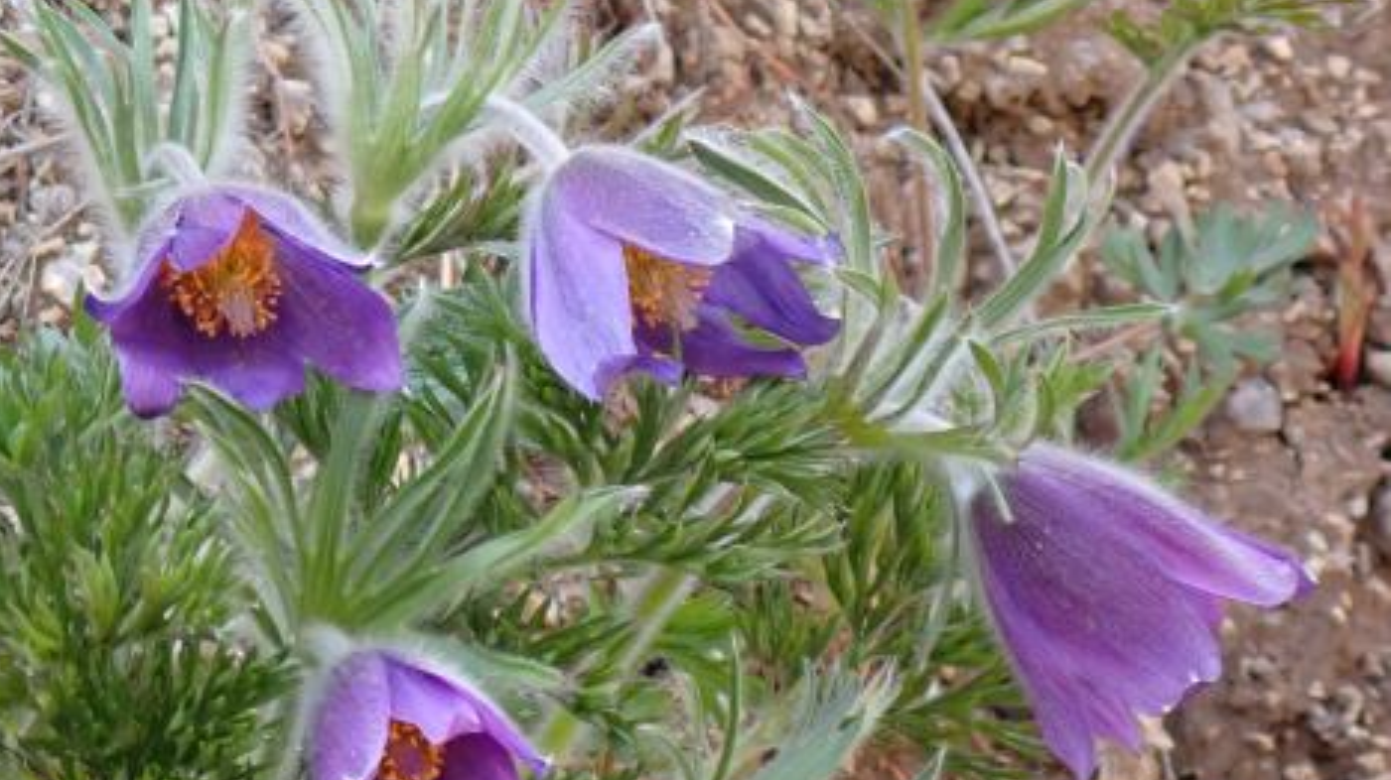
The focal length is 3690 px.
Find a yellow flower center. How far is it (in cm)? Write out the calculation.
Location: (230, 284)
Opposite edges: (189, 320), (269, 248)
Size in pixels = √((269 − 189)² + (320 − 248)²) = 108 px
Real size ≈ 1.5 cm
Distance from the camera = focal length × real size / size in pixels = 3690 × 1.5 / 108 = 51.2 cm
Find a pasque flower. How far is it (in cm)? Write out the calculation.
Location: (1109, 593)
Opposite edges: (1005, 471), (1189, 686)
Size in pixels = √((1189 − 1005)² + (686 − 471)²) = 283 px
Real size ≈ 4.2 cm
Distance from the camera = focal length × real size / size in pixels = 3690 × 4.2 / 283 = 54.8 cm
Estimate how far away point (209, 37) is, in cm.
54.9
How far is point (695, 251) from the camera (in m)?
0.526
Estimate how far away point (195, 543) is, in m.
0.527
